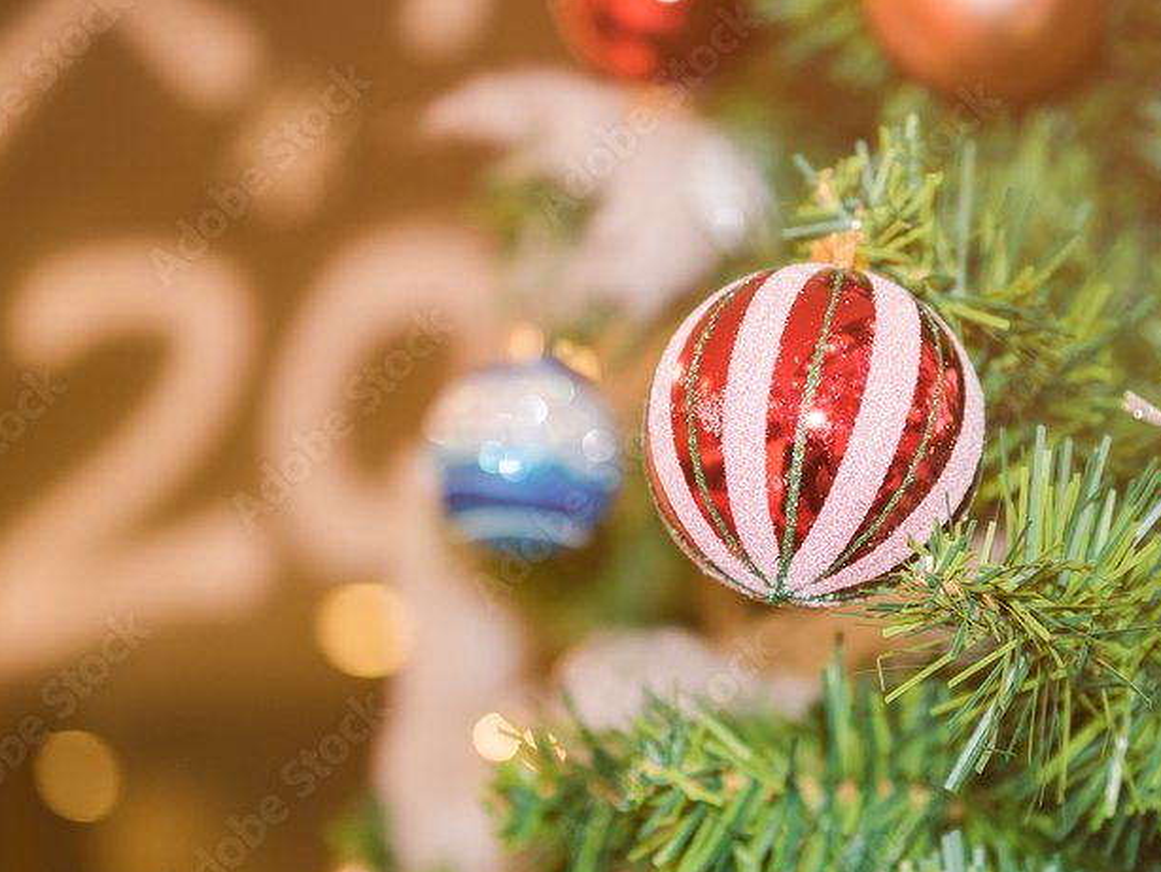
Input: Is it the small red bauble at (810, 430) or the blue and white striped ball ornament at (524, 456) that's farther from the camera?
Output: the blue and white striped ball ornament
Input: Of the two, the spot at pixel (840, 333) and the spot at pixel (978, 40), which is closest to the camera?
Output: the spot at pixel (840, 333)
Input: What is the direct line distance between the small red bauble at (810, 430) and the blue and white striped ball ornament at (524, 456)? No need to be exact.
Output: 20 cm
